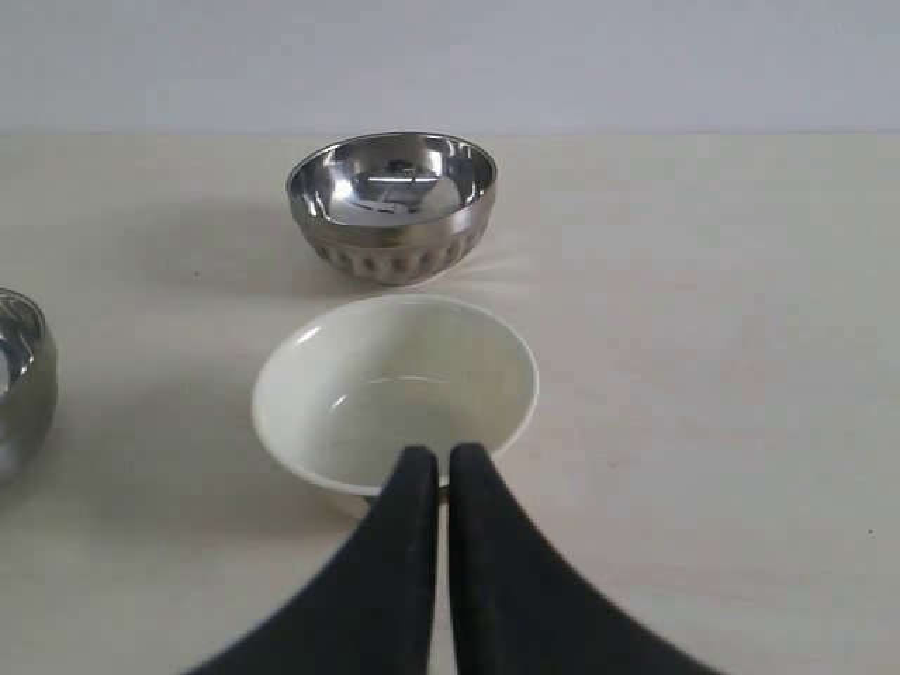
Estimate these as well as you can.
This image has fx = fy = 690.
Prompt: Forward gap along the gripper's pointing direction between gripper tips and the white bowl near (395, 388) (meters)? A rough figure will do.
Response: 0.24 meters

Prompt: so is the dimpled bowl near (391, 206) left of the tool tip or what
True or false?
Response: true

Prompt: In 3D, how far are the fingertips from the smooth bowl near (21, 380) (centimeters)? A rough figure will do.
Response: 27 centimeters

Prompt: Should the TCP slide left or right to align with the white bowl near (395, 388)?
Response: left

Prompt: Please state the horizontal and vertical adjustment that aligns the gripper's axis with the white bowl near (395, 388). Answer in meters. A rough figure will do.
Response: left 0.03 meters, down 0.10 meters

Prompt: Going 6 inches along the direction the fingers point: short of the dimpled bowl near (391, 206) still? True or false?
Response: true

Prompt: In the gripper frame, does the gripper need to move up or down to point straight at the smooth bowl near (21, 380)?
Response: down

